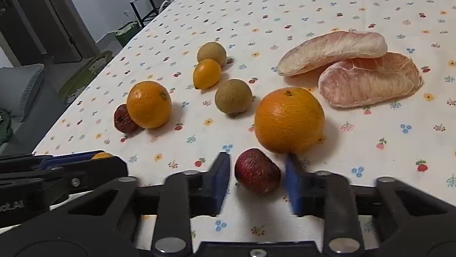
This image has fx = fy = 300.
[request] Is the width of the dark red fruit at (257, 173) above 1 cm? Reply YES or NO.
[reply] YES
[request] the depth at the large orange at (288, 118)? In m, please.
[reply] 0.161 m
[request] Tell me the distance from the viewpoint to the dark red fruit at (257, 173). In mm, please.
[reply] 154 mm
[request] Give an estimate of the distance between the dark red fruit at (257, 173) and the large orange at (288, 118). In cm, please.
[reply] 3.4 cm
